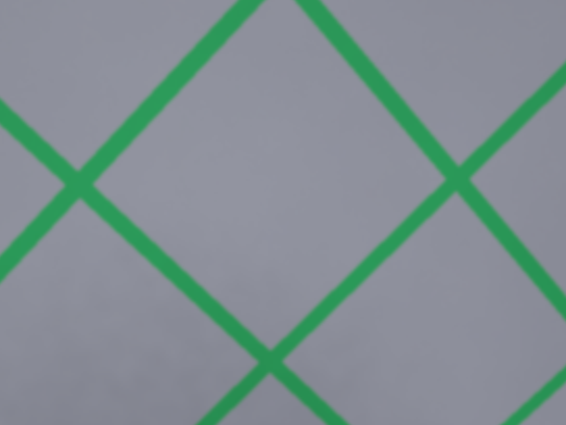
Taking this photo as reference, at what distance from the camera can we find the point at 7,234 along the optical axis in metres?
0.14

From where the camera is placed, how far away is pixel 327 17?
15.2cm

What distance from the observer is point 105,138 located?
0.479 feet

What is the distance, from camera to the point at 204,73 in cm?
14.9

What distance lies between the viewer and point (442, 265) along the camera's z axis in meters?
0.17

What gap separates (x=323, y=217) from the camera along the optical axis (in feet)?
0.52

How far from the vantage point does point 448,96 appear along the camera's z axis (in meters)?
0.16
